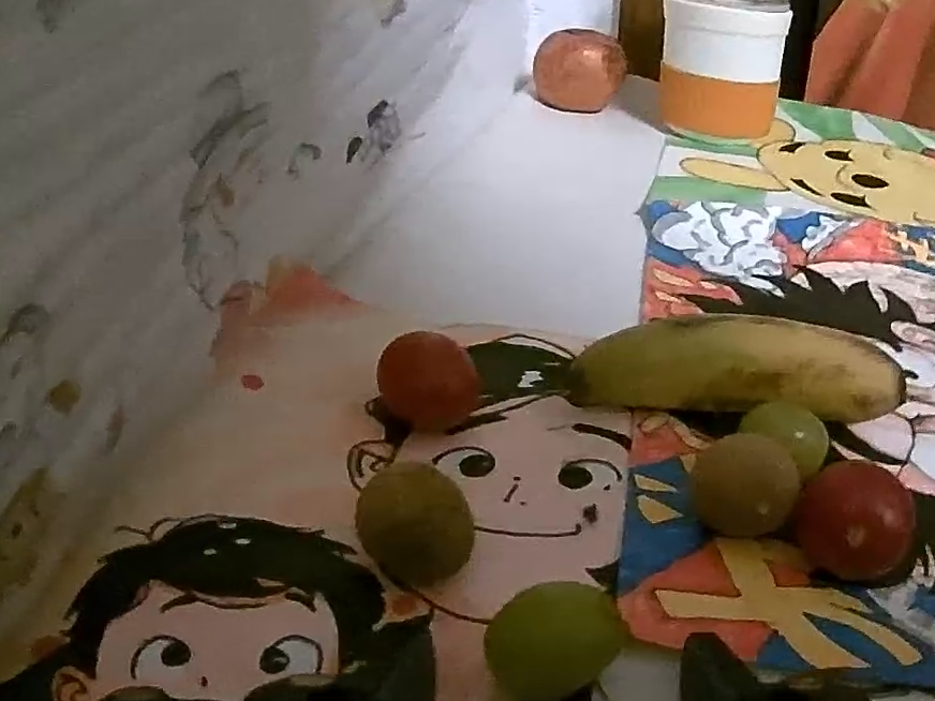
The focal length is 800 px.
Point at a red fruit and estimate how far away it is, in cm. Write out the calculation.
Position in the image: (429, 379)
Endpoints: (377, 382), (480, 382)
Apparent size = 480 - 377 = 103 px
Real size ≈ 3.0 cm
Distance = focal length × real size / apparent size = 800 × 3.0 / 103 = 23.3 cm
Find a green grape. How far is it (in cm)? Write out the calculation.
Position in the image: (552, 642)
Endpoints: (488, 667), (620, 612)
Apparent size = √((620 - 488)² + (667 - 612)²) = 143 px
Real size ≈ 2.9 cm
Distance = focal length × real size / apparent size = 800 × 2.9 / 143 = 16.2 cm
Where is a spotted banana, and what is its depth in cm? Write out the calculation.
Position in the image: (738, 366)
Endpoints: (734, 412), (740, 315)
Apparent size = √((740 - 734)² + (412 - 315)²) = 97 px
Real size ≈ 3.0 cm
Distance = focal length × real size / apparent size = 800 × 3.0 / 97 = 24.7 cm
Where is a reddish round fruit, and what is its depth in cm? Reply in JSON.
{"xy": [579, 71], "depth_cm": 49.4}
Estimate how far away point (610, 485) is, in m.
0.222
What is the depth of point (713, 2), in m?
0.432
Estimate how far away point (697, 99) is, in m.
0.471
